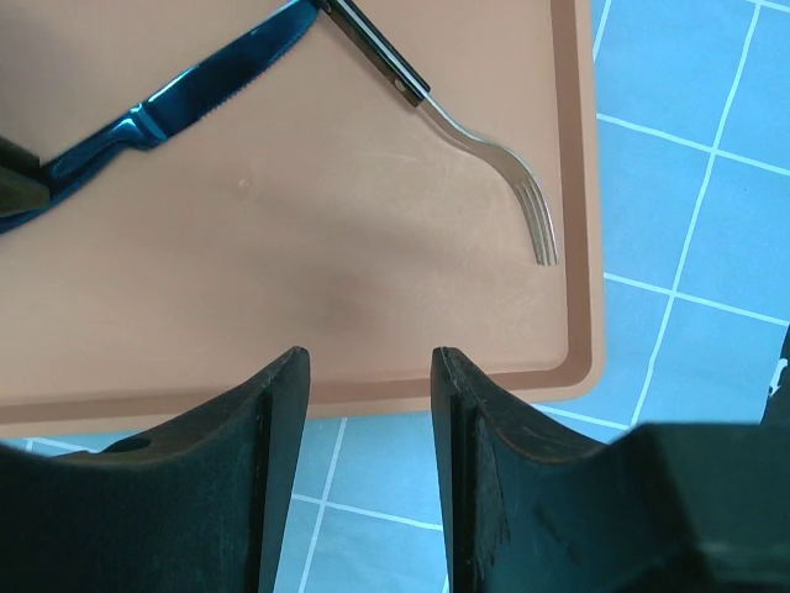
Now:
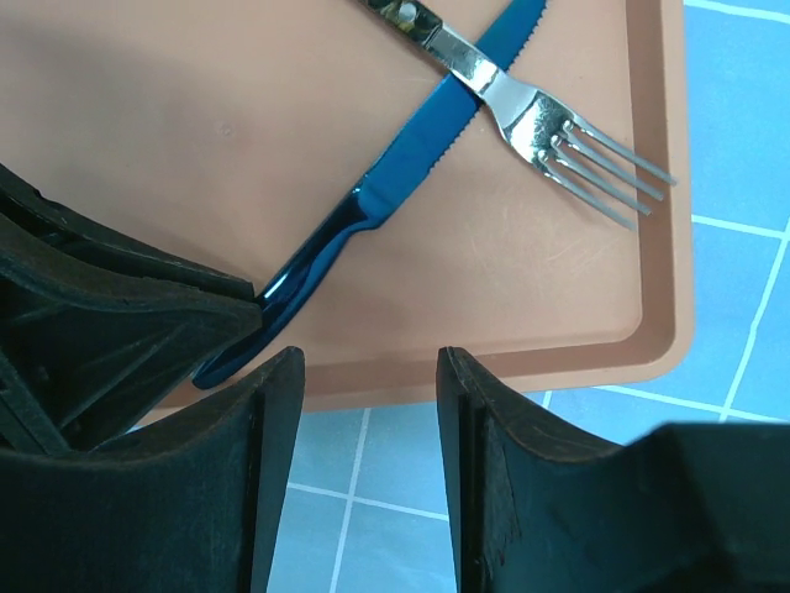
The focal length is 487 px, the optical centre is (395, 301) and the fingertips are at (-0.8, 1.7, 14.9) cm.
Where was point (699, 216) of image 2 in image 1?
[610, 274]
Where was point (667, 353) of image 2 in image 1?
[585, 378]
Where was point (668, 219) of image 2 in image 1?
[587, 273]
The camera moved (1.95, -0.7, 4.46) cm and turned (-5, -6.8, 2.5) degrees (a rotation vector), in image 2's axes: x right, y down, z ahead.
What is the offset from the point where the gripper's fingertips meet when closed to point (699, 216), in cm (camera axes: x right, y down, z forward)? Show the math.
Match in image 1: (610, 274)
Lens distortion: small
Without the rotation = (610, 274) rotated by (5, 6.8, -2.5) degrees = (683, 217)
Parallax in x = 683 - 699 = -16 px
Pixels from centre = 683 - 395 = 288 px
Depth = (focal length * move right - pixels from centre * move ahead) / parallax = (487 * 1.95 - 288 * 4.46) / (-16) = (949.65 - 1284.48) / (-16) = -334.83 / (-16) = 20.9 cm
Right of the camera = (x - centre x) * depth / focal length = (699 - 395) * 20.9 / 487 = 13.0 cm
Down from the camera = (y - centre y) * depth / focal length = (216 - 301) * 20.9 / 487 = -3.6 cm
Offset = (right, down, depth) - fingertips = (13.0, -3.6, 20.9) - (-0.8, 1.7, 14.9) = (13.8, -5.3, 6.0) cm
Is that point where the fingertips would close? no
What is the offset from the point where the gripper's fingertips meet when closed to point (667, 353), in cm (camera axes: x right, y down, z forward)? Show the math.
Match in image 1: (585, 378)
Lens distortion: small
Without the rotation = (585, 378) rotated by (5, 6.8, -2.5) degrees = (655, 328)
Parallax in y = 328 - 353 = -25 px
Pixels from centre = 328 - 301 = 27 px
Depth = (focal length * move down - pixels from centre * move ahead) / parallax = (487 * (-0.7) - 27 * 4.46) / (-25) = (-340.9 - 120.42) / (-25) = -461.32 / (-25) = 18.5 cm
Right of the camera = (x - centre x) * depth / focal length = (667 - 395) * 18.5 / 487 = 10.3 cm
Down from the camera = (y - centre y) * depth / focal length = (353 - 301) * 18.5 / 487 = 2.0 cm
Offset = (right, down, depth) - fingertips = (10.3, 2.0, 18.5) - (-0.8, 1.7, 14.9) = (11.1, 0.3, 3.6) cm
Is that point where the fingertips would close? no
